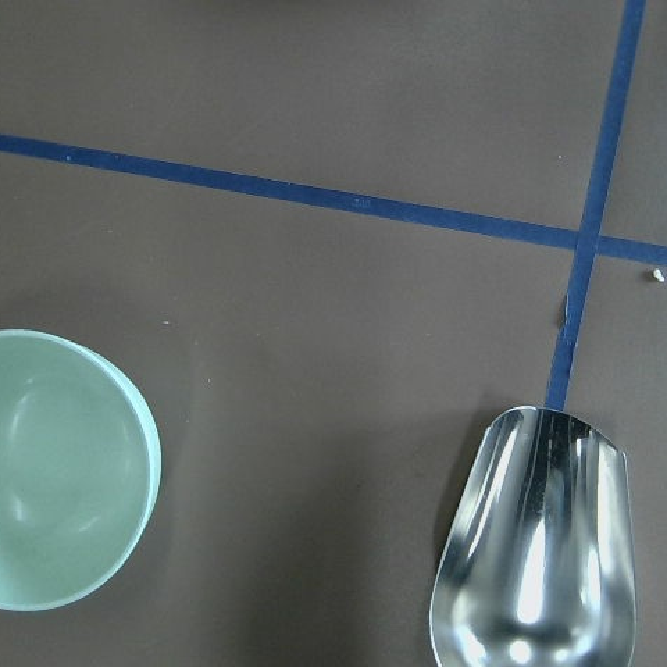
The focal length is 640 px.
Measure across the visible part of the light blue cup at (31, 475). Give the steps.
Physical size: about 13.7 cm
Edges: (31, 331), (31, 610)
Size in pixels = 610 - 331 = 279 px
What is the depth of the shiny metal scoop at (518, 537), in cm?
32.0
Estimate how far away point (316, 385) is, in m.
0.35
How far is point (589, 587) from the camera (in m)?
0.31
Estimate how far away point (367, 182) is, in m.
0.35
